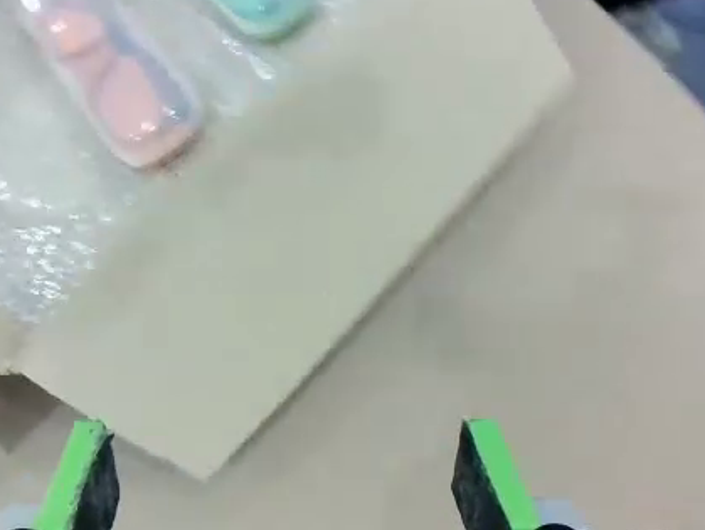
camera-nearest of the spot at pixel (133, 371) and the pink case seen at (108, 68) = the spot at pixel (133, 371)
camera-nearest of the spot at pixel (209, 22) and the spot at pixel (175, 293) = the spot at pixel (175, 293)
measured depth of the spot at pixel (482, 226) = 379 mm
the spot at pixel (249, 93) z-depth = 369 mm
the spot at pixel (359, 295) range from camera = 336 mm
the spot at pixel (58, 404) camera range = 355 mm
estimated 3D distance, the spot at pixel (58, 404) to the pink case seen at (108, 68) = 223 mm
